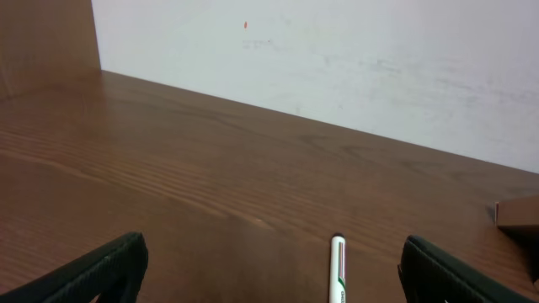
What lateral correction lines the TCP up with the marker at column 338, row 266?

right 2.7 inches

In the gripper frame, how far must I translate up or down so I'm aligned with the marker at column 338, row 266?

down 6.2 inches

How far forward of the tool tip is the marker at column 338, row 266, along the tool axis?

5.1 inches

